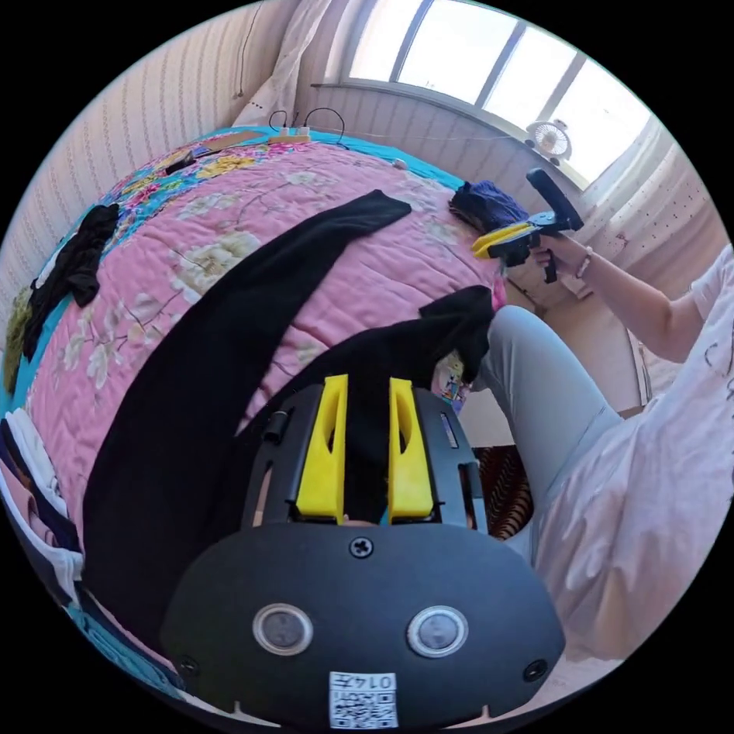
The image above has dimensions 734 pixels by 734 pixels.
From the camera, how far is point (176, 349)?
0.691ft

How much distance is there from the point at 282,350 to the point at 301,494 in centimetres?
21.2

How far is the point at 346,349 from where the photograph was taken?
25.0 centimetres

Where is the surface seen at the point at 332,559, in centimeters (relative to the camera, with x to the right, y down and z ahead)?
(-0.9, 4.7, 4.0)

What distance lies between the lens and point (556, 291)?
1114 millimetres

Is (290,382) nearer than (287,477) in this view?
No

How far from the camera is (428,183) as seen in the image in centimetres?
53.9

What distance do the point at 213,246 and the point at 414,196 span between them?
19.25 inches

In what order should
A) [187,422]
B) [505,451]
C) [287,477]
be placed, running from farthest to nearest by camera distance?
1. [505,451]
2. [187,422]
3. [287,477]

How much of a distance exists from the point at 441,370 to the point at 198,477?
0.325 metres

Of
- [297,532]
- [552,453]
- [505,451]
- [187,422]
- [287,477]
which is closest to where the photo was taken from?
[297,532]

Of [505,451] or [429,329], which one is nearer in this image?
[429,329]

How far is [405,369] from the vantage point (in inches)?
10.02

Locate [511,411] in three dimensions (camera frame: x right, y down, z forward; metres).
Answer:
(0.256, 0.076, 0.330)

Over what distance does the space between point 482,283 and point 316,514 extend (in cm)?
45.9

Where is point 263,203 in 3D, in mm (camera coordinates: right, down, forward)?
(-216, -344, 354)

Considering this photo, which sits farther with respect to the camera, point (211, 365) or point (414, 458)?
point (211, 365)

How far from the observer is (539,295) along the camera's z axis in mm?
1238

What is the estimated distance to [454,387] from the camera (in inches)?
11.77

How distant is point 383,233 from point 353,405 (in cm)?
32.4

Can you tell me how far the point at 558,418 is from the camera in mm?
250

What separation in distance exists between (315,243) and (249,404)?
0.253 metres

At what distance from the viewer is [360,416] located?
22.7cm
